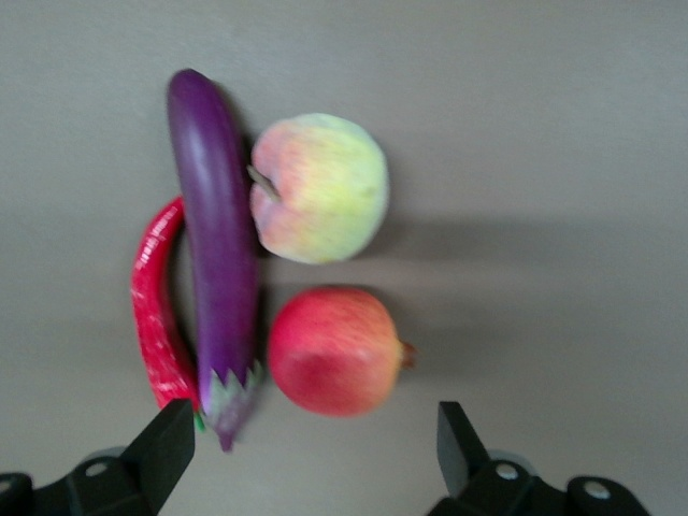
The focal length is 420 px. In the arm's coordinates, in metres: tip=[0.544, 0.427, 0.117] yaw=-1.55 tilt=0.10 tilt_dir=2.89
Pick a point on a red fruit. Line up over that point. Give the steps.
Red fruit: at (335, 349)
Spot straight below the gripper: (327, 350)
Gap right in the image: about 0.004 m
Gap up in the image: about 0.000 m
Image right, in the arm's axes = (cos(yaw), sin(yaw)) = (cos(-1.55), sin(-1.55)) = (0.021, -1.000)
Image up, in the arm's axes = (-sin(yaw), cos(yaw)) = (1.000, 0.021)
Move = gap right * image right + gap up * image up = 0.004 * (0.021, -1.000) + 0.000 * (1.000, 0.021) = (0.000, -0.004) m
Goal = tip + move = (0.544, 0.427) + (0.000, -0.004) = (0.544, 0.423) m
Length of the move = sqrt(0.000^2 + (-0.004)^2) = 0.004 m
Lined up to begin with (within 0.02 m)? 0.004 < 0.02, so yes
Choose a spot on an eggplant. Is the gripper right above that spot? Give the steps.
Eggplant: at (215, 247)
Spot straight below the gripper: (327, 350)
Gap right in the image: about -0.064 m
Gap up in the image: about 0.051 m
Image right, in the arm's axes = (cos(yaw), sin(yaw)) = (cos(-1.55), sin(-1.55)) = (0.021, -1.000)
Image up, in the arm's axes = (-sin(yaw), cos(yaw)) = (1.000, 0.021)
Move = gap right * image right + gap up * image up = -0.064 * (0.021, -1.000) + 0.051 * (1.000, 0.021) = (0.050, 0.065) m
Goal = tip + move = (0.544, 0.427) + (0.050, 0.065) = (0.594, 0.492) m
Length of the move = sqrt(0.050^2 + 0.065^2) = 0.082 m
Lined up (within 0.02 m)? 0.082 >= 0.02, so no
